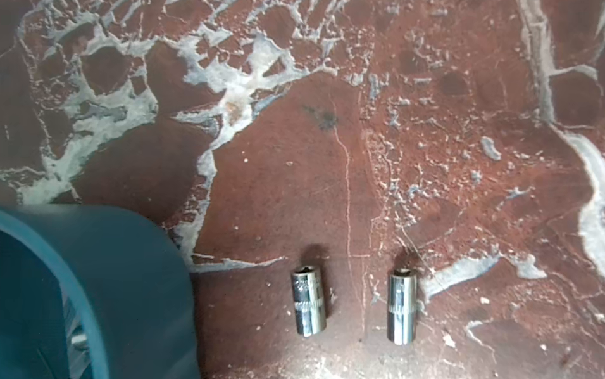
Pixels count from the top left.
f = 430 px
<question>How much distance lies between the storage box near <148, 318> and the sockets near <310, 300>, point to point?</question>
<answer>About 6.0cm.</answer>
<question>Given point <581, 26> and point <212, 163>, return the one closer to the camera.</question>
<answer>Point <581, 26>.</answer>
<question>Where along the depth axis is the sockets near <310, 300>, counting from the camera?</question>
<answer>About 18.3cm.</answer>
